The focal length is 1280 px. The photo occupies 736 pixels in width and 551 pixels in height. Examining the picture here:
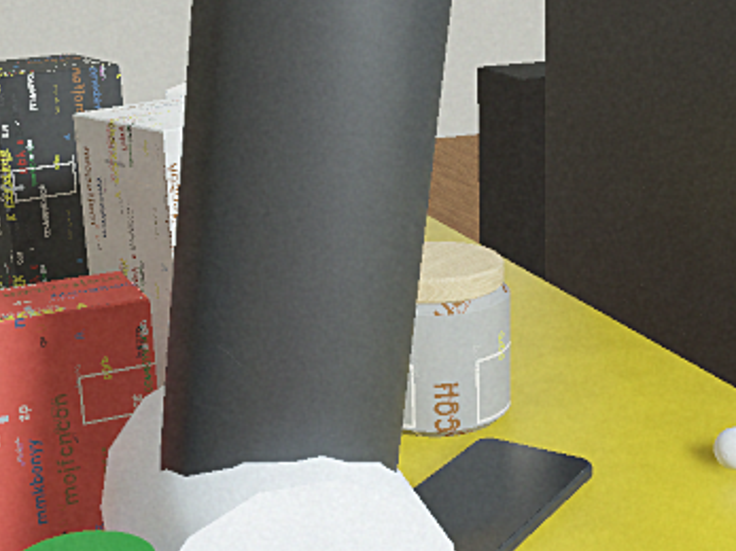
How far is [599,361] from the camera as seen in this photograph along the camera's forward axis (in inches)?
33.36

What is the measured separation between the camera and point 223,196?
336 millimetres

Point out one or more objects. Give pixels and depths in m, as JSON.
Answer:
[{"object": "phone", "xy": [497, 499], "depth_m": 0.646}]

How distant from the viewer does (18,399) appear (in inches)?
17.04

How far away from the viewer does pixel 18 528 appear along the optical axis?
0.44 m

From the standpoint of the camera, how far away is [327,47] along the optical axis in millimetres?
320

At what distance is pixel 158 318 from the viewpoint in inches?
20.92

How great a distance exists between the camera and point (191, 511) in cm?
34.0
